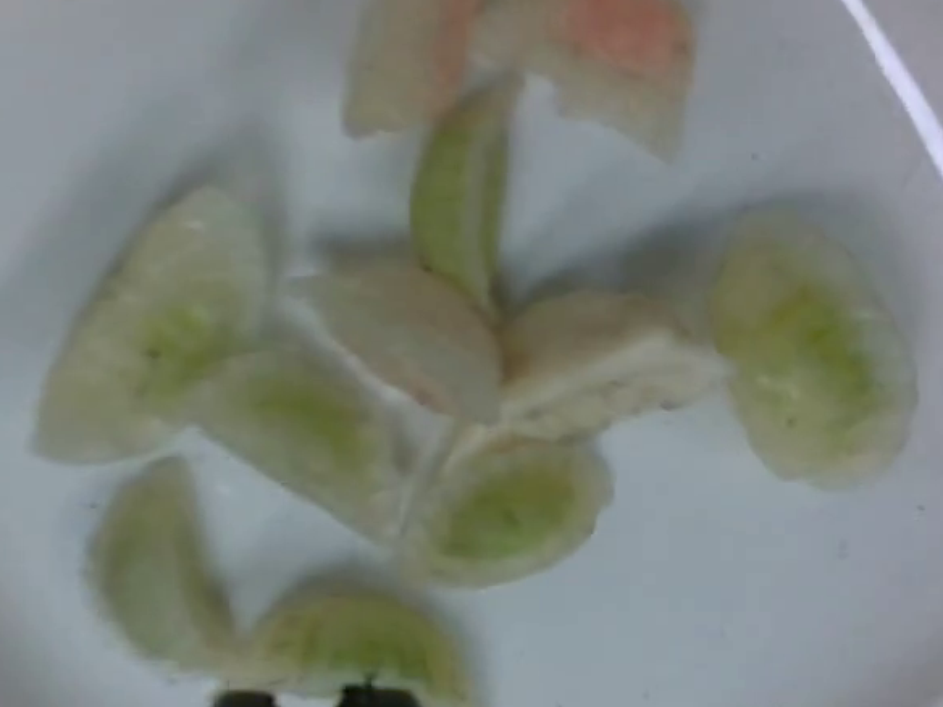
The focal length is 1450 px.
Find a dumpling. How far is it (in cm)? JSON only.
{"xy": [176, 310], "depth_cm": 27.9}
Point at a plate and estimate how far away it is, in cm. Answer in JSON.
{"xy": [91, 65], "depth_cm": 28.5}
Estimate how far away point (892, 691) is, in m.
0.309
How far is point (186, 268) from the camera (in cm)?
27.7
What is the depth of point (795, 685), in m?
0.315
